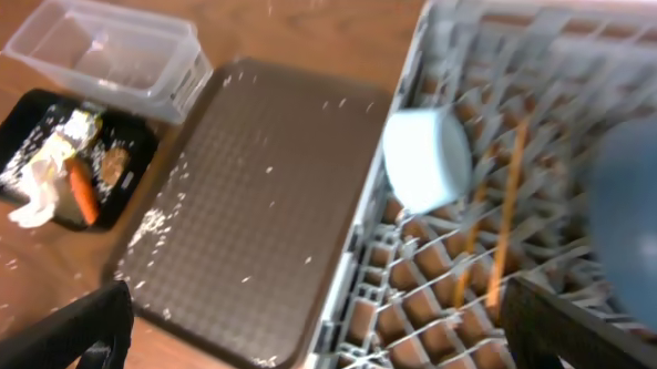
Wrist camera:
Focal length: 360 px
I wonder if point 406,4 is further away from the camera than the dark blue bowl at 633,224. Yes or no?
yes
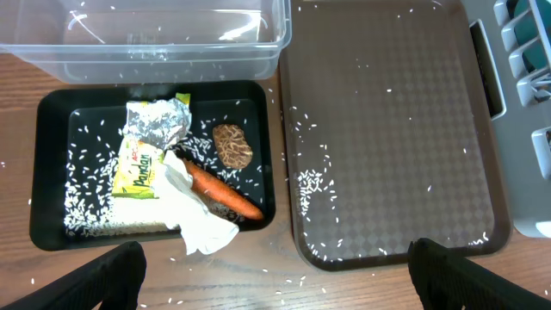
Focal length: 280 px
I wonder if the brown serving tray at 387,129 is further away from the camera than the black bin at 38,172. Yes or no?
yes
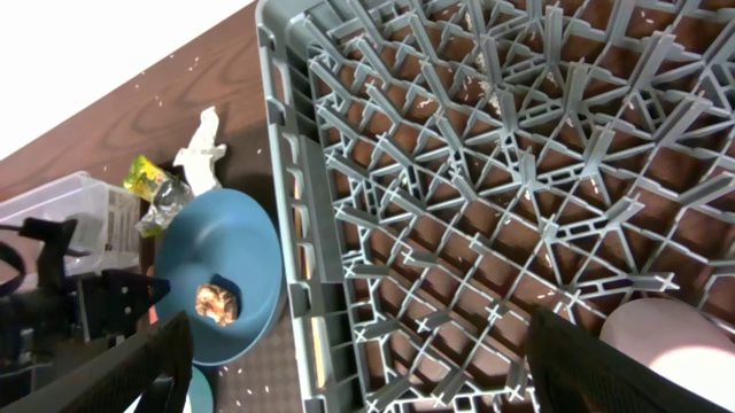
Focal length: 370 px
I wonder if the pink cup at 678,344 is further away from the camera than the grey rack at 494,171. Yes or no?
no
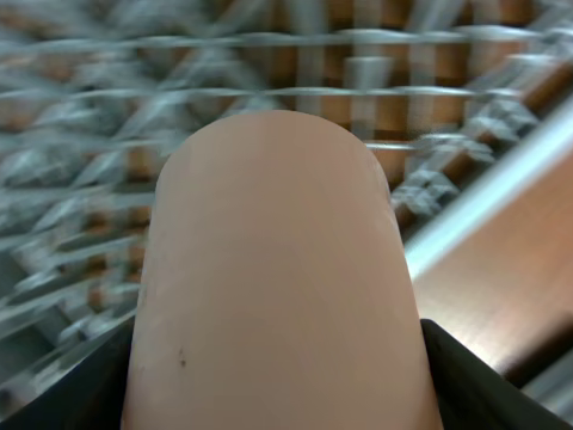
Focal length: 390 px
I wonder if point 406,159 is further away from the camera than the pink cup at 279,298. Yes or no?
yes
